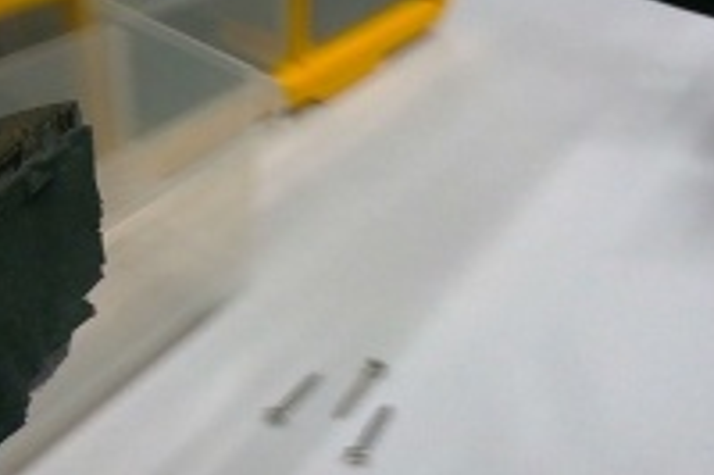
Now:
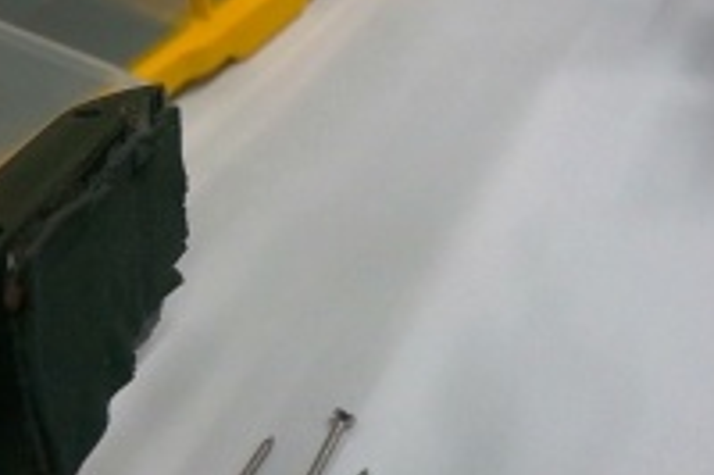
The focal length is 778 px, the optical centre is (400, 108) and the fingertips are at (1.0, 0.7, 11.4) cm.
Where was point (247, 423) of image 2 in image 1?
[295, 364]
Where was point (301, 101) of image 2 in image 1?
[365, 140]
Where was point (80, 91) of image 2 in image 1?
[221, 83]
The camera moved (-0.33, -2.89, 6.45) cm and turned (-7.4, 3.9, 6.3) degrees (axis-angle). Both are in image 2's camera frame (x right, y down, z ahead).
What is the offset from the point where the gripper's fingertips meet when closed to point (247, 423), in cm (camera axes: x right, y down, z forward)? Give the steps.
In image 1: (295, 364)
Lens distortion: small
Without the rotation = (295, 364) rotated by (7.4, -3.9, -6.3) degrees = (268, 271)
Disparity in y = 271 - 423 = -152 px
Pixels from centre = 271 - 108 = 163 px
Depth = (focal length * move down - pixels from centre * move ahead) / disparity = (778 * (-2.89) - 163 * 6.45) / (-152) = (-2248.42 - 1051.35) / (-152) = -3299.77 / (-152) = 21.7 cm
Right of the camera = (x - centre x) * depth / focal length = (247 - 400) * 21.7 / 778 = -4.3 cm
Down from the camera = (y - centre y) * depth / focal length = (423 - 108) * 21.7 / 778 = 8.8 cm
From the fingertips = (right, down, depth) - fingertips = (-4.3, 8.8, 21.7) - (1.0, 0.7, 11.4) = (-5.3, 8.1, 10.3) cm
Between the fingers? no
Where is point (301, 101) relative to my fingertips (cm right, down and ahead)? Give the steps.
In image 1: (365, 140)
Lens distortion: small
Without the rotation = (365, 140) rotated by (7.4, -3.9, -6.3) degrees = (310, 46)
Disparity in y = 46 - 101 = -55 px
Pixels from centre = 46 - 108 = -62 px
Depth = (focal length * move down - pixels from centre * move ahead) / disparity = (778 * (-2.89) - (-62) * 6.45) / (-55) = (-2248.42 - (-399.9)) / (-55) = -1848.52 / (-55) = 33.6 cm
Right of the camera = (x - centre x) * depth / focal length = (301 - 400) * 33.6 / 778 = -4.3 cm
Down from the camera = (y - centre y) * depth / focal length = (101 - 108) * 33.6 / 778 = -0.3 cm
From the fingertips = (right, down, depth) - fingertips = (-4.3, -0.3, 33.6) - (1.0, 0.7, 11.4) = (-5.3, -1.0, 22.2) cm
Between the fingers? no
